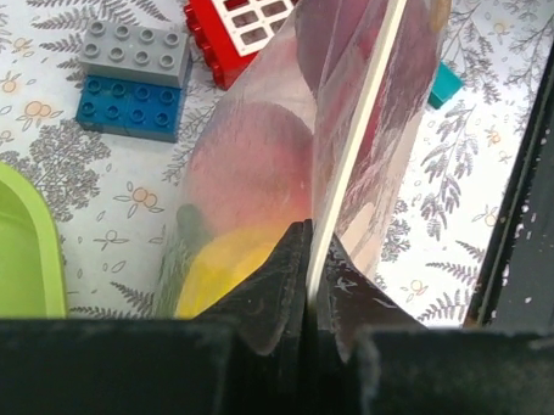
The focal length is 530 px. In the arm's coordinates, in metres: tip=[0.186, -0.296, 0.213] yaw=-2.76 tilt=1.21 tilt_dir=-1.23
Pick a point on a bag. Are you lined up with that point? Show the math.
Bag: at (268, 152)
Going straight down, the gripper lands at: (311, 235)
Error right in the picture ≈ -0.012 m
Error up in the picture ≈ 0.039 m
Picture right, in the arm's axes = (cos(yaw), sin(yaw)) = (cos(-2.76), sin(-2.76)) = (-0.928, -0.372)
Picture up, in the arm's axes = (-sin(yaw), cos(yaw)) = (0.372, -0.928)
Move = error right * picture right + error up * picture up = -0.012 * (-0.928, -0.372) + 0.039 * (0.372, -0.928) = (0.026, -0.032) m
New position = tip + move = (0.186, -0.296) + (0.026, -0.032) = (0.212, -0.328) m
Distance to move = sqrt(0.026^2 + (-0.032)^2) = 0.041 m
Lined up (within 0.02 m)? 0.041 >= 0.02, so no
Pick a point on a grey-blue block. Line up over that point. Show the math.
Grey-blue block: at (132, 54)
Going straight down, the gripper lands at: (311, 235)
Error right in the picture ≈ -0.098 m
Error up in the picture ≈ 0.147 m
Picture right, in the arm's axes = (cos(yaw), sin(yaw)) = (cos(-2.76), sin(-2.76)) = (-0.928, -0.372)
Picture up, in the arm's axes = (-sin(yaw), cos(yaw)) = (0.372, -0.928)
Move = error right * picture right + error up * picture up = -0.098 * (-0.928, -0.372) + 0.147 * (0.372, -0.928) = (0.146, -0.100) m
New position = tip + move = (0.186, -0.296) + (0.146, -0.100) = (0.332, -0.396) m
Distance to move = sqrt(0.146^2 + (-0.100)^2) = 0.177 m
Lined up before moving (within 0.02 m)? 0.177 >= 0.02, so no
